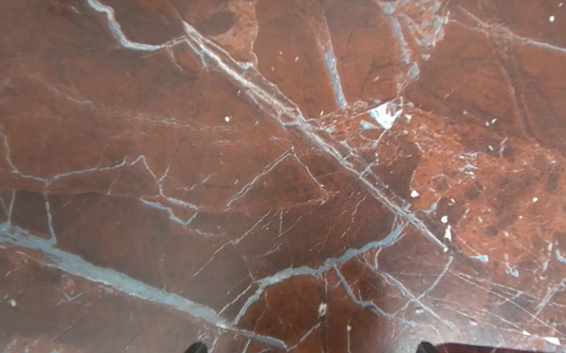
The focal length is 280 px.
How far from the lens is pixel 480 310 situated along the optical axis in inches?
4.07

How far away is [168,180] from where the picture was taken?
12.6 centimetres

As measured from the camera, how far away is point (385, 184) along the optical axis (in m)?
0.113

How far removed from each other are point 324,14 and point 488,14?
6.8 centimetres

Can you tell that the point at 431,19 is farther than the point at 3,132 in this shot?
No

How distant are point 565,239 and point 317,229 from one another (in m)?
0.101

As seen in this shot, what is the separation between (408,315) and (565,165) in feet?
0.282

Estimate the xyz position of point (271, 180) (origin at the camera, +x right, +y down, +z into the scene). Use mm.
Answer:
(-4, 2, 120)

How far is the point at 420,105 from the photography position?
114mm

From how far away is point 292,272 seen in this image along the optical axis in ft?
0.378

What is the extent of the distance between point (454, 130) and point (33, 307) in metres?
0.191

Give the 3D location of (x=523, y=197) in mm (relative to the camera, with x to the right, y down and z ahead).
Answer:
(98, 8, 105)

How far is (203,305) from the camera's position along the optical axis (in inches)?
4.69

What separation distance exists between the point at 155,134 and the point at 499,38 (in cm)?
14.8

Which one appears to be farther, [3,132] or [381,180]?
[3,132]

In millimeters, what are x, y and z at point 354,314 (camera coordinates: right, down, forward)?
(30, 54, 110)

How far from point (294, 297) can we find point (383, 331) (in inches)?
1.52

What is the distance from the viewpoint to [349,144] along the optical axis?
0.116 m

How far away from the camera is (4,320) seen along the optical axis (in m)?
0.130

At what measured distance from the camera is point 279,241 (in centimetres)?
11.7
